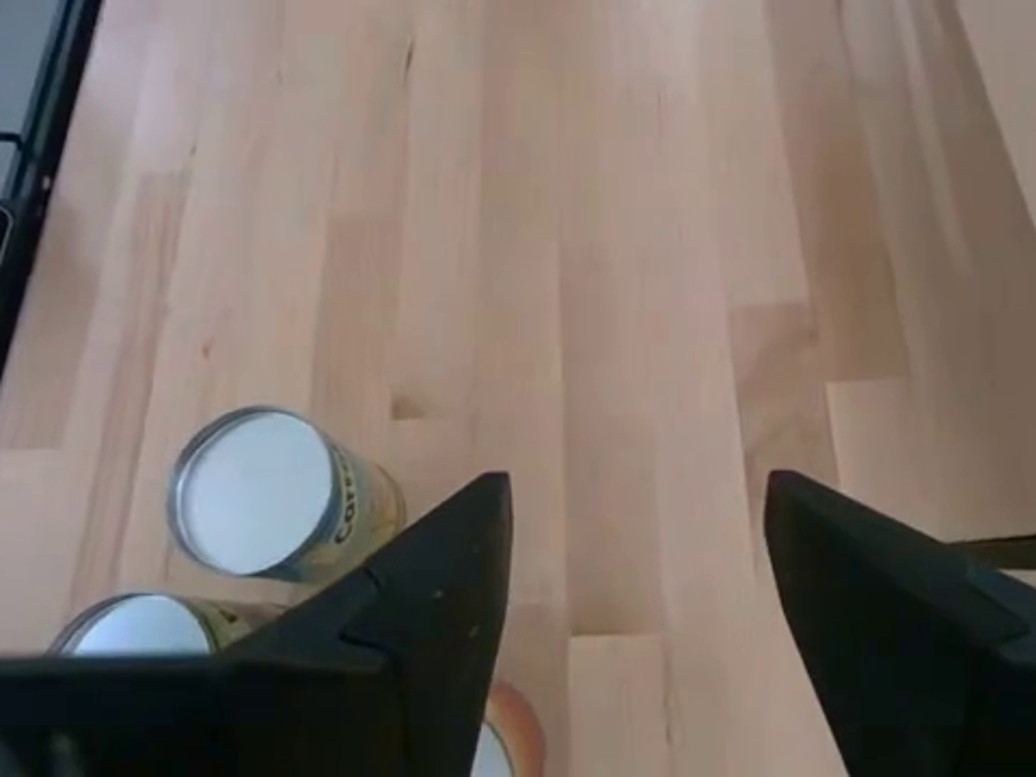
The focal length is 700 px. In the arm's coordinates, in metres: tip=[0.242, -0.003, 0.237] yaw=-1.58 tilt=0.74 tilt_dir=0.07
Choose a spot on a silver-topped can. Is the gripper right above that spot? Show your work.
Silver-topped can: pixel (285, 508)
Where the gripper would land: (644, 611)
Error right in the picture ≈ -0.138 m
Error up in the picture ≈ 0.033 m
Picture right, in the arm's axes = (cos(yaw), sin(yaw)) = (cos(-1.58), sin(-1.58)) = (-0.009, -1.000)
Picture up, in the arm's axes = (-sin(yaw), cos(yaw)) = (1.000, -0.009)
Move = error right × picture right + error up × picture up = -0.138 × (-0.009, -1.000) + 0.033 × (1.000, -0.009) = (0.034, 0.138) m
Target = tip + move = (0.242, -0.003) + (0.034, 0.138) = (0.276, 0.135) m
Distance to move = √(0.034² + 0.138²) = 0.142 m
Lined up (within 0.02 m)? 0.142 ≥ 0.02, so no
